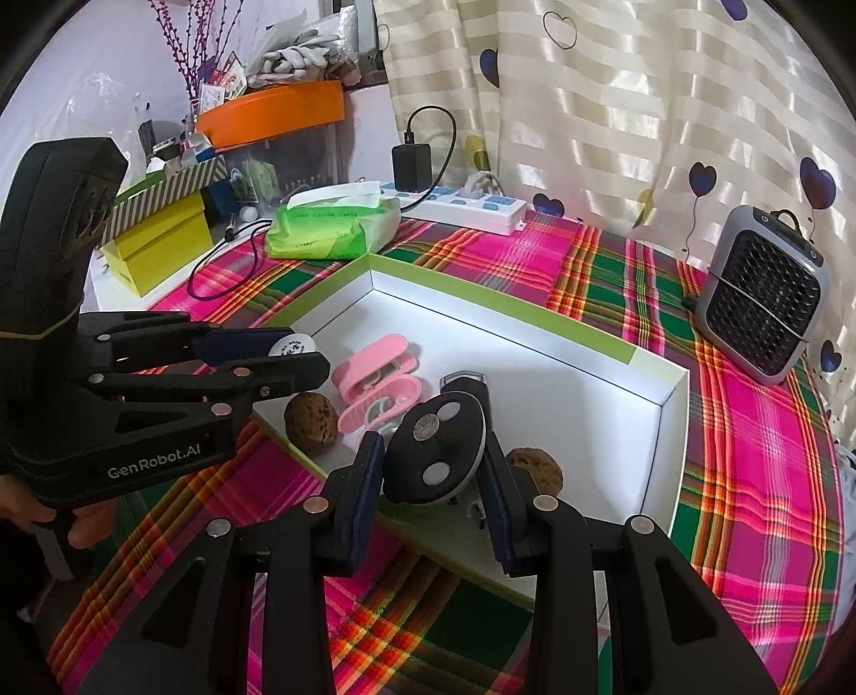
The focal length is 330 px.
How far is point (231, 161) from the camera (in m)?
0.409
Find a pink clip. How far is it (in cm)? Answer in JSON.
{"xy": [381, 360], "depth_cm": 17.8}
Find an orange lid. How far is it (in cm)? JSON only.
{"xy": [272, 112], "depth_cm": 32.9}
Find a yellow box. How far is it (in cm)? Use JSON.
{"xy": [167, 240], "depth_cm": 32.5}
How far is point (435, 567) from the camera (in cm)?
12.2
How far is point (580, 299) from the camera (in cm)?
25.8
